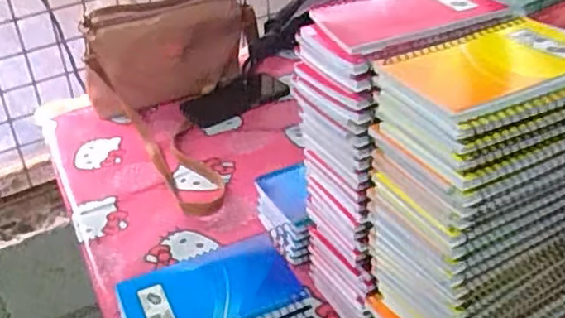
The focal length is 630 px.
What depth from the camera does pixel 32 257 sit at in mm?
1082

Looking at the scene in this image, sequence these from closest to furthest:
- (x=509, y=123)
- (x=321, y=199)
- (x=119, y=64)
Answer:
(x=509, y=123)
(x=321, y=199)
(x=119, y=64)

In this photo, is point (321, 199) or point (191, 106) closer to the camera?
point (321, 199)

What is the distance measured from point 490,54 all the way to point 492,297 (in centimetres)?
17.3

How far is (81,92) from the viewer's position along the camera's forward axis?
1.043 m

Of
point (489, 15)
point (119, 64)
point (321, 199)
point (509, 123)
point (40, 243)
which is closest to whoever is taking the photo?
point (509, 123)

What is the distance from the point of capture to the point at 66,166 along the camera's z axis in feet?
2.865

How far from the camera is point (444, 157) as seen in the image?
1.301ft

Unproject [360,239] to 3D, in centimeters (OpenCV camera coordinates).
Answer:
(6.5, 6.8, 54.5)

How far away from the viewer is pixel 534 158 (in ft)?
1.345

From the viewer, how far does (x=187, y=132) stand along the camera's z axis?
0.918 meters

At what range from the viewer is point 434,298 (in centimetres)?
46.7

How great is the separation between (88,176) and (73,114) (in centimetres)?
16.6

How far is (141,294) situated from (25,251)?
685 millimetres

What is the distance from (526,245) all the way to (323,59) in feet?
0.639

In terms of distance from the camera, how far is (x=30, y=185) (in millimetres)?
1088

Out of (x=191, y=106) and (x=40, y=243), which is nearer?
(x=191, y=106)

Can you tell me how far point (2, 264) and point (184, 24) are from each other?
1.752 ft

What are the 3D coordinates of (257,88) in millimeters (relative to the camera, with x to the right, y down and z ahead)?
(-41, -116, 1028)

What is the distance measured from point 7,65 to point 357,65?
2.361 ft

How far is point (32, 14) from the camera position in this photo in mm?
956

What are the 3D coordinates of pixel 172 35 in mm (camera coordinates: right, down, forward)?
(-163, -183, 918)

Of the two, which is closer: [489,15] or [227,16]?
[489,15]
